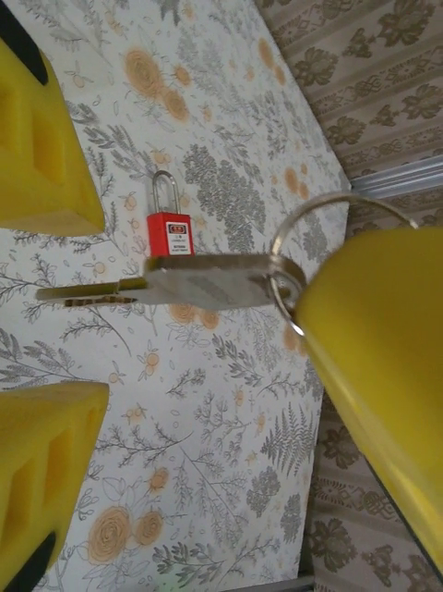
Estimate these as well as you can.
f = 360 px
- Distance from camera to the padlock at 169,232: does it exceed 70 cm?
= no
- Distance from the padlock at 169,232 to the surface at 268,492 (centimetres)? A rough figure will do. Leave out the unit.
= 35
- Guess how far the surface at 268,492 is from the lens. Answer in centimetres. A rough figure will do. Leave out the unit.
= 45
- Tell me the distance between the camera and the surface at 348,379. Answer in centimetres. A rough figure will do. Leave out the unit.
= 4
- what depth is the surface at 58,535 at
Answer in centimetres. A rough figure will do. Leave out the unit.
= 6
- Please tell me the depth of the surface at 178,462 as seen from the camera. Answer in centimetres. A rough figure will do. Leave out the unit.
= 34
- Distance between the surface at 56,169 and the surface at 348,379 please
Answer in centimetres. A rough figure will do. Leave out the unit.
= 7
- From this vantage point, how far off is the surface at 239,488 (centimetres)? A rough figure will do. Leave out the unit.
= 41
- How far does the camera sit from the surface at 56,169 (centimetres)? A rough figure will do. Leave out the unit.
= 7
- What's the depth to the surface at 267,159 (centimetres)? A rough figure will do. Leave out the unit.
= 50
